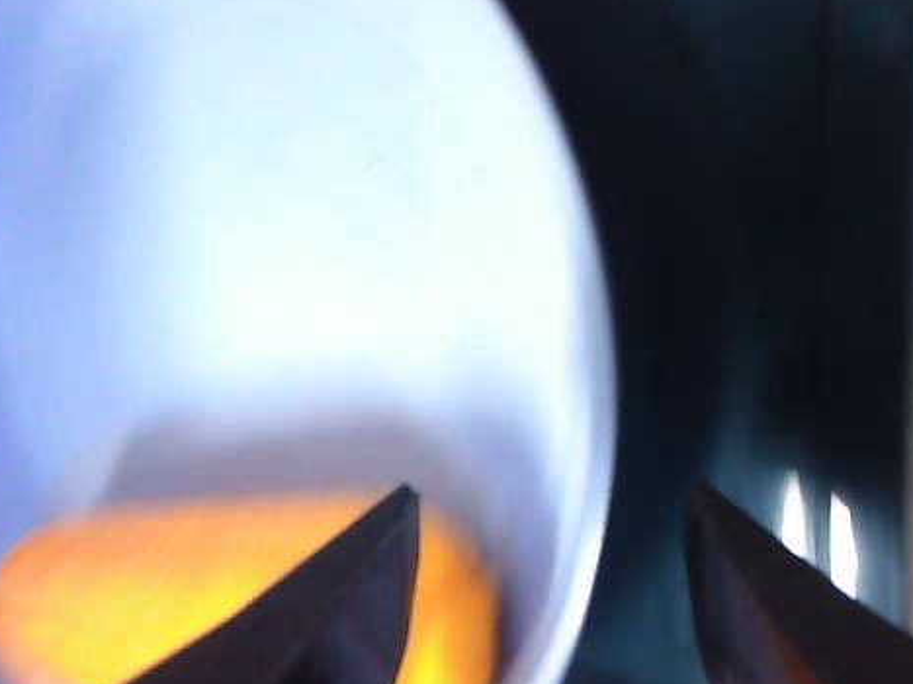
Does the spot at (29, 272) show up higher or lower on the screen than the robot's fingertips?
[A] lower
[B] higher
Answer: B
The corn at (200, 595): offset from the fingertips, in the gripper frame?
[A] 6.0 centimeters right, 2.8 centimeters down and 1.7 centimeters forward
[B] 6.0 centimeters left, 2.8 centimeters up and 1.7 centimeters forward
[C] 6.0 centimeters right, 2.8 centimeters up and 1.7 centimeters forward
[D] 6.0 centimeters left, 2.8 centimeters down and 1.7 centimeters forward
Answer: D
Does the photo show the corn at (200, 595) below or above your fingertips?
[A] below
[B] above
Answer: A
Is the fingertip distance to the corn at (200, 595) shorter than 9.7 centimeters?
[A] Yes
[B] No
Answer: A
